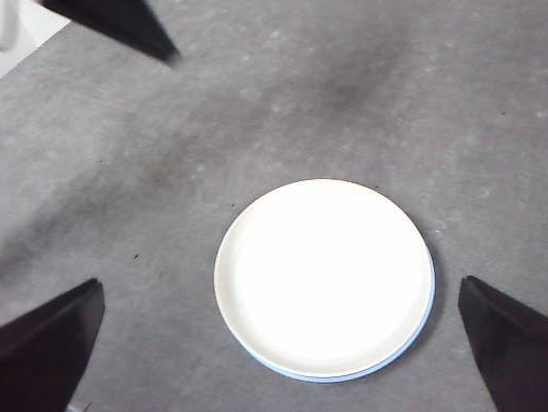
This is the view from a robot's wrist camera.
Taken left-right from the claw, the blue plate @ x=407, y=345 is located 0.10 m right.
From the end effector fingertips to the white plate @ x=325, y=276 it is 0.36 m.
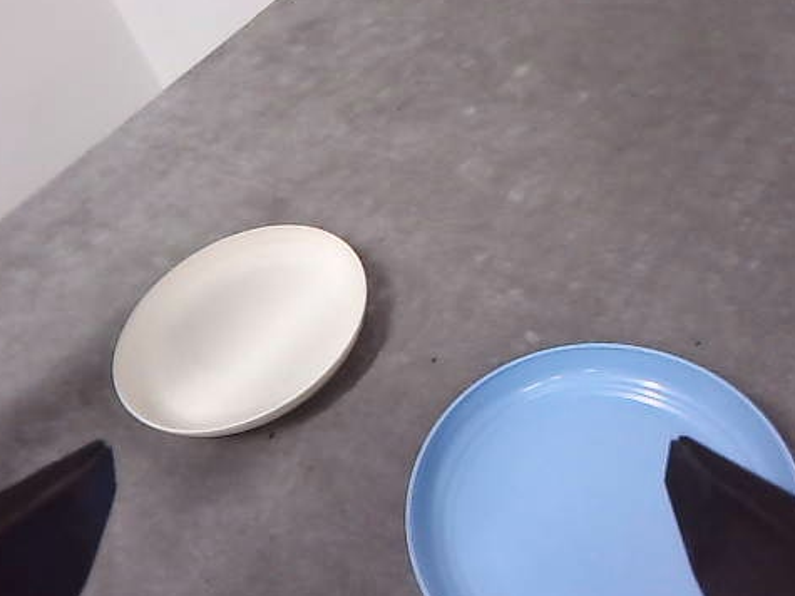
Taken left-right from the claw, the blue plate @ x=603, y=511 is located 0.11 m right.
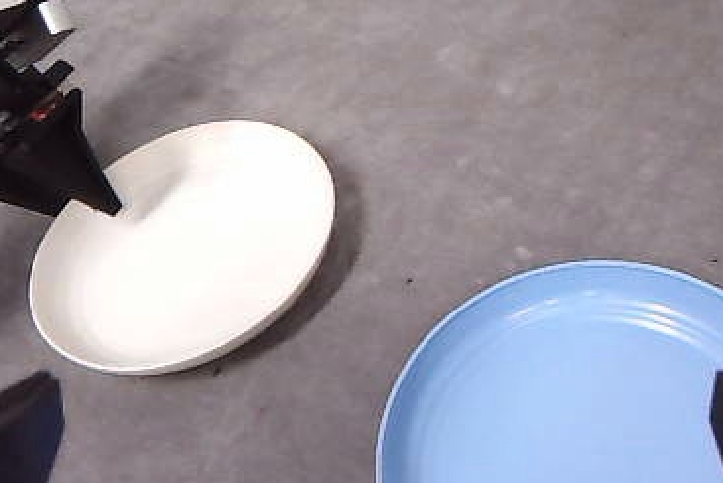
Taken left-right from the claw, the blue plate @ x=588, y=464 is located 0.09 m right.
